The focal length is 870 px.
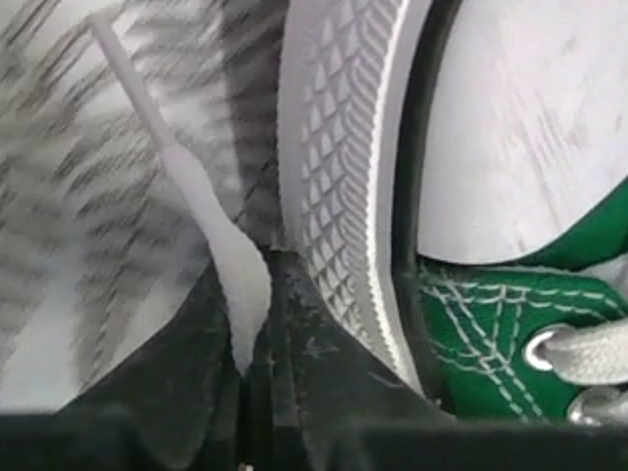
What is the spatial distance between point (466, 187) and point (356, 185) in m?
0.016

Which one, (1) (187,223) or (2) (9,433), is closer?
(2) (9,433)

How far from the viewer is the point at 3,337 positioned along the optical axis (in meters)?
0.134

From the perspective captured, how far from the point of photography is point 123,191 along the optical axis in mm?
136

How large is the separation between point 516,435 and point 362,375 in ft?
0.186

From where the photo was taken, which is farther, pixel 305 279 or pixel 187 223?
pixel 187 223

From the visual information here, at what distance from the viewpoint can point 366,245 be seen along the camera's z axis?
12.0 cm

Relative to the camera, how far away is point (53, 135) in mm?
127

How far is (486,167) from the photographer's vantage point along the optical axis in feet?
0.394

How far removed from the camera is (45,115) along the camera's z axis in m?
0.125

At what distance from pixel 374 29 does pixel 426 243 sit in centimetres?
3.3

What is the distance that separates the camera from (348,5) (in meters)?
0.113

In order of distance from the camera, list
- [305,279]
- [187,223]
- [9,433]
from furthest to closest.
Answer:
[187,223] → [305,279] → [9,433]

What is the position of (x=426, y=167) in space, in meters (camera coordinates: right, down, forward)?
(0.015, -0.010, 0.119)

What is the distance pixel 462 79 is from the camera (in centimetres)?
11.4

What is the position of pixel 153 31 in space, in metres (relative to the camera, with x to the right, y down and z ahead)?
(-0.025, -0.032, 0.130)

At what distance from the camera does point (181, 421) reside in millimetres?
76

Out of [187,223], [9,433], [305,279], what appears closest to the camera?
[9,433]

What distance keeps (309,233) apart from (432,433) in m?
0.093

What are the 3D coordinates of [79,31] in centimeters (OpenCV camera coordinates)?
(-3.5, -3.0, 12.4)

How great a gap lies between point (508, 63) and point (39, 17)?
0.066 meters

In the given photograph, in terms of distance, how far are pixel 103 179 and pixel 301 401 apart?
66 mm
